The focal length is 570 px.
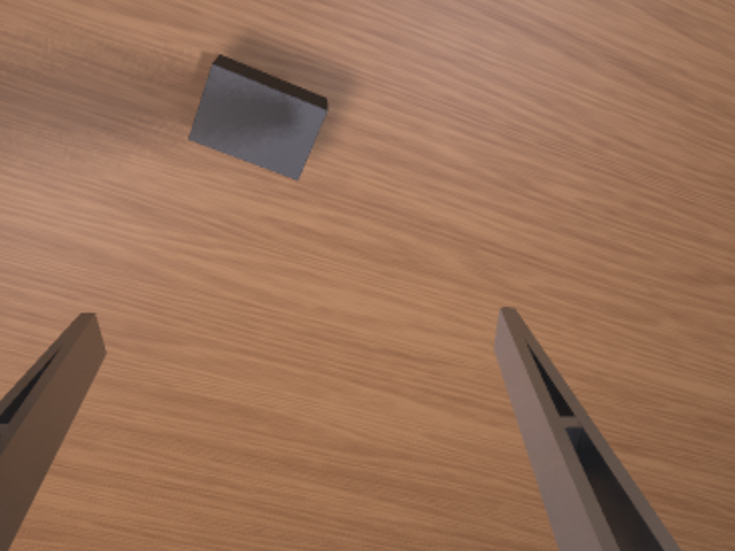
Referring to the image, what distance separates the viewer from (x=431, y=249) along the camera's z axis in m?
0.288

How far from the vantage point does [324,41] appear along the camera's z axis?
0.753ft

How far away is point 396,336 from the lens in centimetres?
31.7

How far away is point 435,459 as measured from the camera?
37.1 cm

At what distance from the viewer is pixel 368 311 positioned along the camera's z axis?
306mm

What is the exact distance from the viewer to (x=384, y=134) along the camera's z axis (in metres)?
0.254

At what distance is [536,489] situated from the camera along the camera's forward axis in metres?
0.394
